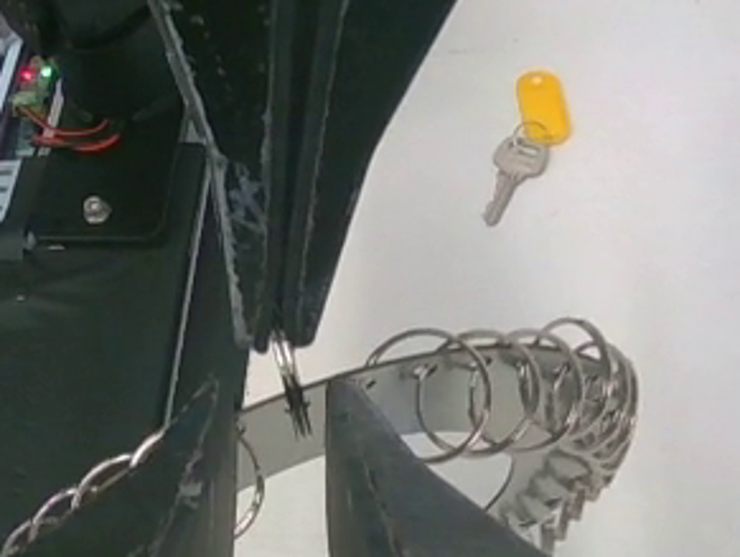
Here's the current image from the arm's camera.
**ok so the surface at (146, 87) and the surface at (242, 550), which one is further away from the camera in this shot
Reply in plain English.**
Looks like the surface at (146, 87).

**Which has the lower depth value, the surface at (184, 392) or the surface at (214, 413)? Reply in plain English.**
The surface at (214, 413).

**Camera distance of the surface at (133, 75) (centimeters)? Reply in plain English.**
I'd say 47.8 cm.

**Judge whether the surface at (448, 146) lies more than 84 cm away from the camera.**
No

